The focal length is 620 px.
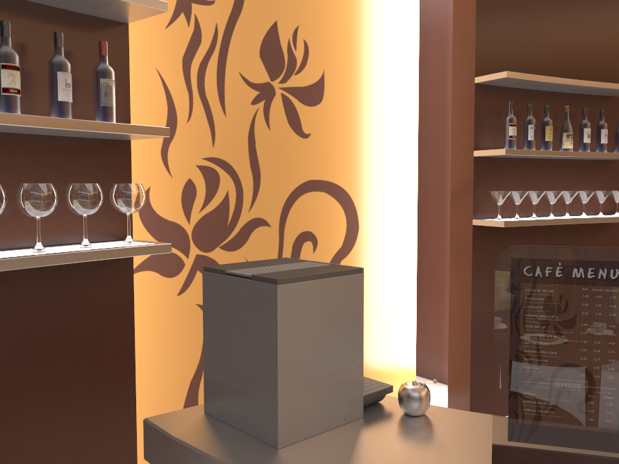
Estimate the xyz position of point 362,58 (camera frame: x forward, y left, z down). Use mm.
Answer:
(4176, -364, -1180)

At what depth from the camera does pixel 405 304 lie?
15.0 ft

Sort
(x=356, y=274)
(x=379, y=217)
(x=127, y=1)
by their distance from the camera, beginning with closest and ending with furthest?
(x=356, y=274)
(x=127, y=1)
(x=379, y=217)

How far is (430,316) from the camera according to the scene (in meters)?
5.10

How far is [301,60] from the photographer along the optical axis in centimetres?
386

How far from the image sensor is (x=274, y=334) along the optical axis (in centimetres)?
122

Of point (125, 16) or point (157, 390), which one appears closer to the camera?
point (125, 16)

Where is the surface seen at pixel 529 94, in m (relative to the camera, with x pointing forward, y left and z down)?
(3.97, -1.42, -0.89)

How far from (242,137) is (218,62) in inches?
17.5

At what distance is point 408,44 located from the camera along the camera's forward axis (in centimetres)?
444

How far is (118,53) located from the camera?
2339 millimetres

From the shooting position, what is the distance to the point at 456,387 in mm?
3991

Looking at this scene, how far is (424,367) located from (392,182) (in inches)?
67.7

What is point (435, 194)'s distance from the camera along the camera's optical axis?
5.00 m

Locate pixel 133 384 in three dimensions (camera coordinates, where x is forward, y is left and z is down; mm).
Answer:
(2463, 701, 606)

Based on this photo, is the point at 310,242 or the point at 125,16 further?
the point at 310,242

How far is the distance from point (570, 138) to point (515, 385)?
10.6 ft

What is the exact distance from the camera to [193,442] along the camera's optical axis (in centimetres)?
126

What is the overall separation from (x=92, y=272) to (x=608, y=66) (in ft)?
12.2

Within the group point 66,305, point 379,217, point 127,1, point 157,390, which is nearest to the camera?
point 127,1

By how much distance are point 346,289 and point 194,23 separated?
2.52 metres

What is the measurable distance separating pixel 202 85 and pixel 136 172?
63cm
